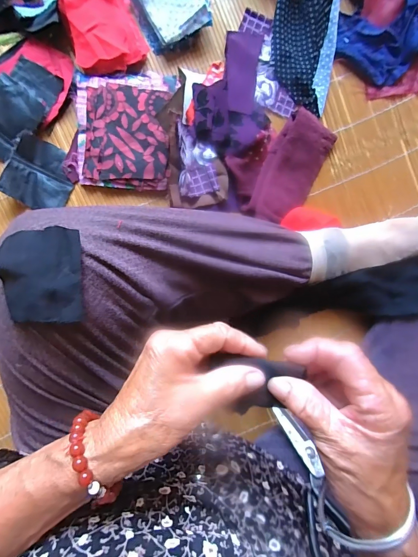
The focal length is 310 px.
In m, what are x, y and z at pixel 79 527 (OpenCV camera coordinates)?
(-0.084, 0.162, 0.199)

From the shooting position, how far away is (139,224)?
0.842 feet

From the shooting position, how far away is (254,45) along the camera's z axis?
373 millimetres

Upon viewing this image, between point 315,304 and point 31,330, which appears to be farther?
point 315,304

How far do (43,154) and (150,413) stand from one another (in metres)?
0.320

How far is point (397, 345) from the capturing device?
38.3 centimetres

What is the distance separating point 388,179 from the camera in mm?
424

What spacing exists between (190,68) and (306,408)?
0.391 metres

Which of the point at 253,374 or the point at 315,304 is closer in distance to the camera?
the point at 253,374

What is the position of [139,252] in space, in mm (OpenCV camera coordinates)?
(-56, -21, 246)

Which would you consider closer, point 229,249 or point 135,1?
point 229,249

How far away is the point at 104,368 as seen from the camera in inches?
10.08

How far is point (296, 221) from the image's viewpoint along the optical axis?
0.390m

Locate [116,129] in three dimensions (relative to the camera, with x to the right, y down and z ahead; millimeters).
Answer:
(-105, -170, 350)

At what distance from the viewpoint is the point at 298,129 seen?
0.380 meters

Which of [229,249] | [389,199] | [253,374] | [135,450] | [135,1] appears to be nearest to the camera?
[135,450]

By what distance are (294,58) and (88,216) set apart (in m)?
0.332

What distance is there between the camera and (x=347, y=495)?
182 millimetres

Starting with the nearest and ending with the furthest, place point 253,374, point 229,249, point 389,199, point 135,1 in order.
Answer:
point 253,374 → point 229,249 → point 135,1 → point 389,199

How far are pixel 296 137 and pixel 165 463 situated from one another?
0.384 m

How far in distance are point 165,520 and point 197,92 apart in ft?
1.377

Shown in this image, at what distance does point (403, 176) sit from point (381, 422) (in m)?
0.374

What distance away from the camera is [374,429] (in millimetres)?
178
